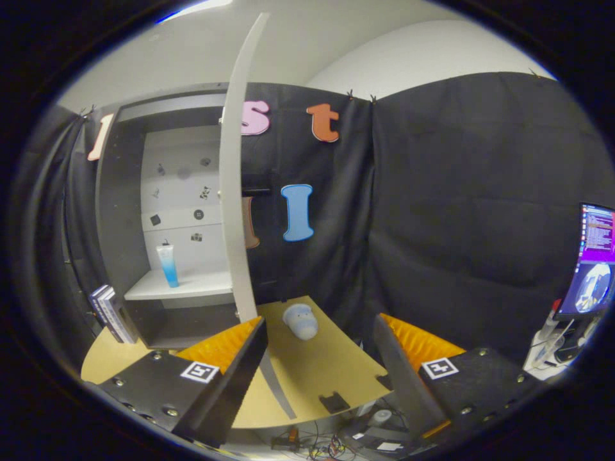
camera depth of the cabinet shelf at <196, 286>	505 millimeters
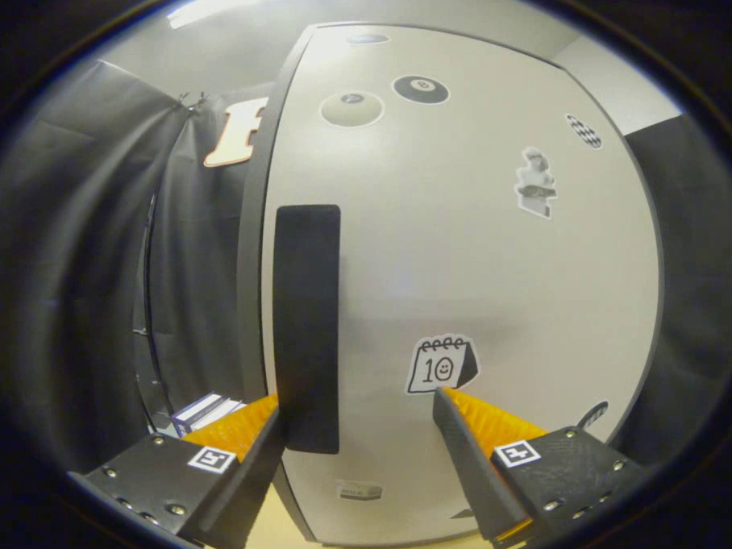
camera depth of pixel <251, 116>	591 millimeters
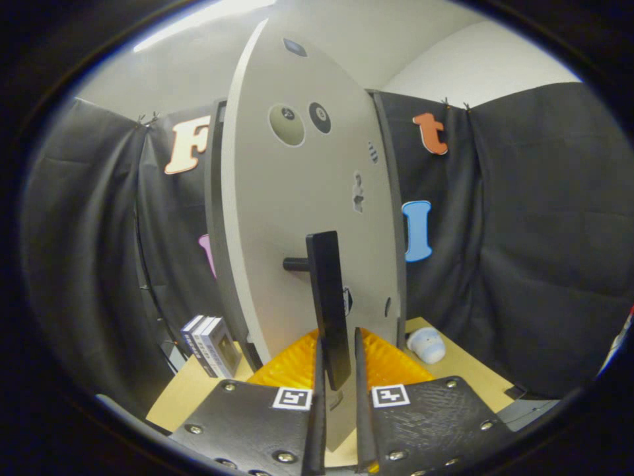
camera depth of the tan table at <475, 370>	454 millimeters
